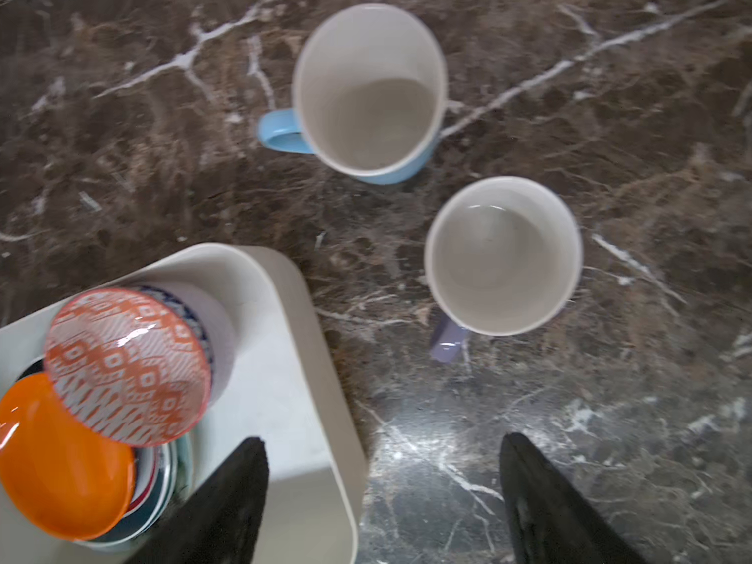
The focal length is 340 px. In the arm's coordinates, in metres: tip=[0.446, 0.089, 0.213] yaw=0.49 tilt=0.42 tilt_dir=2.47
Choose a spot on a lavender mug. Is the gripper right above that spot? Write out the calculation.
Lavender mug: at (502, 256)
Where the gripper would land: (421, 305)
Error right in the picture ≈ 0.066 m
Error up in the picture ≈ 0.039 m
Picture right, in the arm's axes = (cos(yaw), sin(yaw)) = (cos(0.49), sin(0.49)) = (0.882, 0.471)
Picture up, in the arm's axes = (-sin(yaw), cos(yaw)) = (-0.471, 0.882)
Move = error right × picture right + error up × picture up = 0.066 × (0.882, 0.471) + 0.039 × (-0.471, 0.882) = (0.040, 0.065) m
Target = tip + move = (0.446, 0.089) + (0.040, 0.065) = (0.486, 0.154) m
Distance to move = √(0.040² + 0.065²) = 0.076 m
Lined up (within 0.02 m)? 0.076 ≥ 0.02, so no
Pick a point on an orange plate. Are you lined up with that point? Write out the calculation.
Orange plate: at (56, 474)
Where the gripper would land: (421, 305)
Error right in the picture ≈ -0.342 m
Error up in the picture ≈ -0.155 m
Picture right, in the arm's axes = (cos(yaw), sin(yaw)) = (cos(0.49), sin(0.49)) = (0.882, 0.471)
Picture up, in the arm's axes = (-sin(yaw), cos(yaw)) = (-0.471, 0.882)
Move = error right × picture right + error up × picture up = -0.342 × (0.882, 0.471) + (-0.155) × (-0.471, 0.882) = (-0.229, -0.298) m
Target = tip + move = (0.446, 0.089) + (-0.229, -0.298) = (0.217, -0.209) m
Distance to move = √((-0.229)² + (-0.298)²) = 0.376 m
Lined up (within 0.02 m)? 0.376 ≥ 0.02, so no
